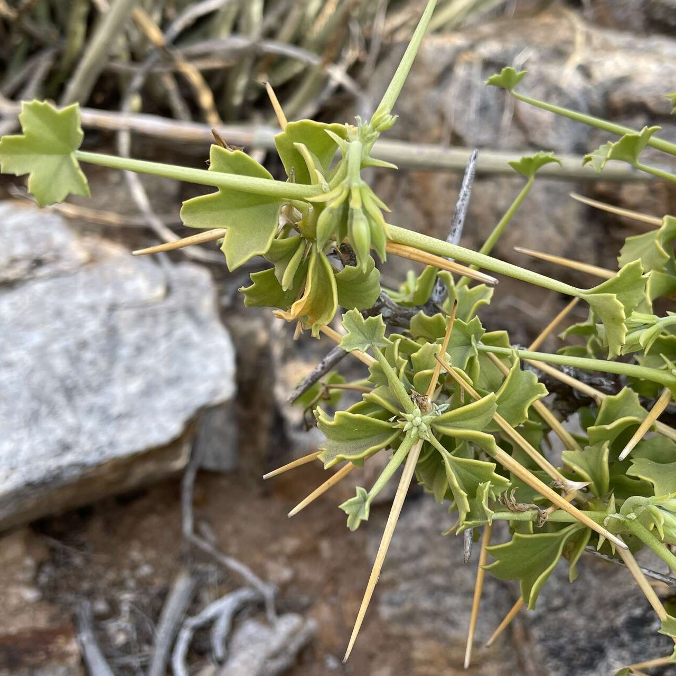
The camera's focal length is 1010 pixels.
Could you tell me the width of the green lobed leaf at 235,209?
Answer: about 2.0 centimeters
What's the actual width across the pale yellow thorn at 386,541?
Answer: about 0.2 centimeters
Please estimate the real-world length of the pale yellow thorn at 386,541, taking its longest visible dimension.
Answer: about 4.2 centimeters
How big is the green stem at 204,176 along its longest side?
Answer: about 4.0 centimeters
